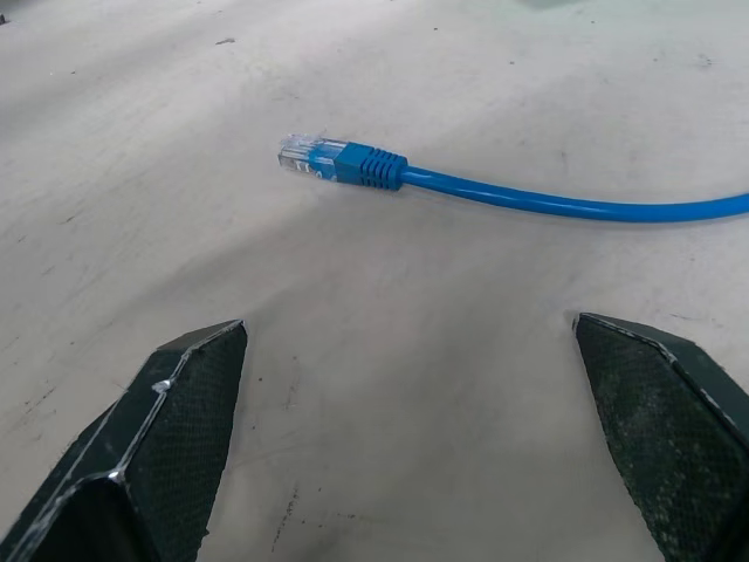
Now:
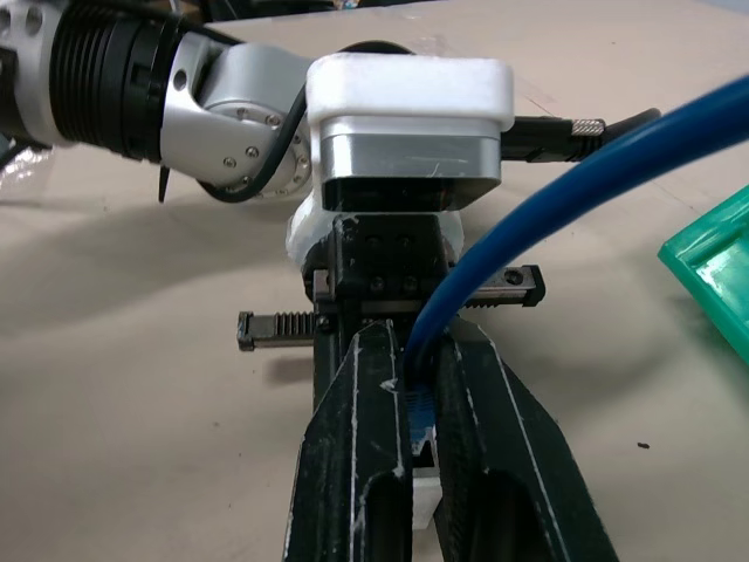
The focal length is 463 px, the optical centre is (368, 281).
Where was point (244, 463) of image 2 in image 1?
[98, 76]
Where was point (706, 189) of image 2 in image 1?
out of view
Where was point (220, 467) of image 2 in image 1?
[81, 82]
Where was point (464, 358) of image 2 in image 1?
on the gripper
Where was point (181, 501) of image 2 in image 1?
[56, 100]
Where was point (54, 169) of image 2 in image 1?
out of view
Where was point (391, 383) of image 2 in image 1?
on the gripper
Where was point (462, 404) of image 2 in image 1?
on the gripper
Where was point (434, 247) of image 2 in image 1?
out of view
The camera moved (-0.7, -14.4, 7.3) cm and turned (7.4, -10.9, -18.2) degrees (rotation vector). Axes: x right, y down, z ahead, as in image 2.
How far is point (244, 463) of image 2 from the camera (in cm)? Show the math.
In image 1: (98, 76)
Lens distortion: small
Corrected for the turn = (98, 76) rotated by (-7.4, 10.9, 18.2) degrees = (272, 104)
Disparity in y = 104 − 463 = -359 px
Pixels from centre = 104 − 281 = -177 px
Depth = (focal length × move down − pixels from centre × move ahead) ÷ disparity = (463 × (-14.4) − (-177) × 7.3) ÷ (-359) = (-6667.2 − (-1292.1)) ÷ (-359) = -5375.1 ÷ (-359) = 15.0 cm
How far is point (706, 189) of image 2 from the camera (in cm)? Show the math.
In image 1: out of view, so can't triangulate
Depth ≈ 24.5 cm
